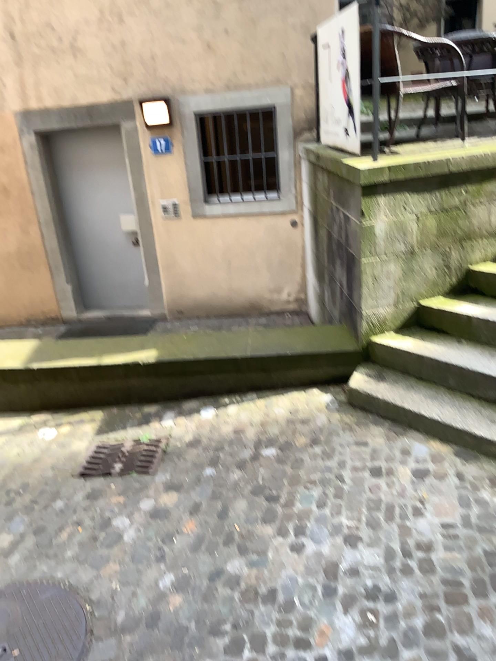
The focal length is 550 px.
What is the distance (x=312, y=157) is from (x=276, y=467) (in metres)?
2.19

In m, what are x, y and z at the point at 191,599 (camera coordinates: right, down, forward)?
(-0.23, 1.15, 2.31)

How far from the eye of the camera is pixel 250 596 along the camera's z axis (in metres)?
2.29

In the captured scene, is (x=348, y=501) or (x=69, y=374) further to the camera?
(x=69, y=374)

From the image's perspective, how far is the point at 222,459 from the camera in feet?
10.5

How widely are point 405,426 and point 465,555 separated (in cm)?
98

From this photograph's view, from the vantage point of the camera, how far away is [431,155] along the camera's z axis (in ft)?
11.2

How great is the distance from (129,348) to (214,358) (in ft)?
2.03

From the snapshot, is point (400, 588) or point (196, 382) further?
point (196, 382)

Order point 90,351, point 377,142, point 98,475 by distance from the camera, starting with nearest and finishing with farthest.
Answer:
point 98,475 < point 377,142 < point 90,351

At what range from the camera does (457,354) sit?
11.1 feet

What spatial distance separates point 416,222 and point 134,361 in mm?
2124

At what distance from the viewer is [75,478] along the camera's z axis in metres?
3.21

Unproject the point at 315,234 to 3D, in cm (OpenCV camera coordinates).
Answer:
(51, -66, 412)

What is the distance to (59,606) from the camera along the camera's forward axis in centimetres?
235

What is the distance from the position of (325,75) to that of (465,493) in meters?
2.83

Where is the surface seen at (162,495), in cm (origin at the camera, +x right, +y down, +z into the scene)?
(-45, 93, 297)

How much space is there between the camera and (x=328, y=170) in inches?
148

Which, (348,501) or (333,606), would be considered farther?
(348,501)

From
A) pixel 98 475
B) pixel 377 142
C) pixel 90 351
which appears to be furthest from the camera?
pixel 90 351

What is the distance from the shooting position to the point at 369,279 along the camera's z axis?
3615 mm

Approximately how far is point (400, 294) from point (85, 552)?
2.47 m

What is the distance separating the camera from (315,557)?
2.44 m
